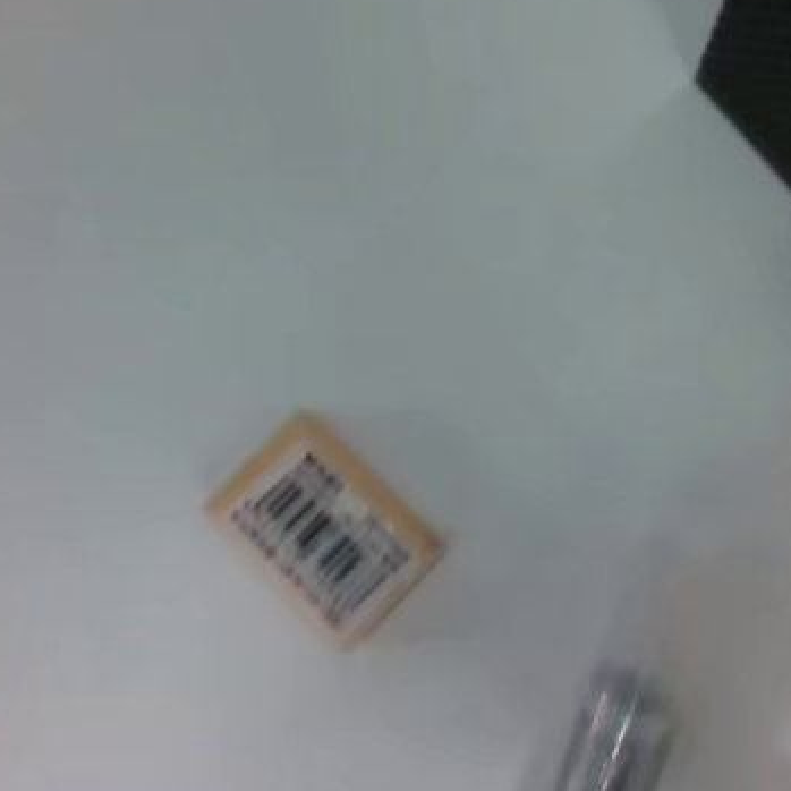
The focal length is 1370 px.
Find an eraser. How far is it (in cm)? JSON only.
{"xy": [325, 531], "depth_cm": 21.3}
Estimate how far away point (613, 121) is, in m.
0.23
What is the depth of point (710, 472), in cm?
21.9
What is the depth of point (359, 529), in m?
0.21
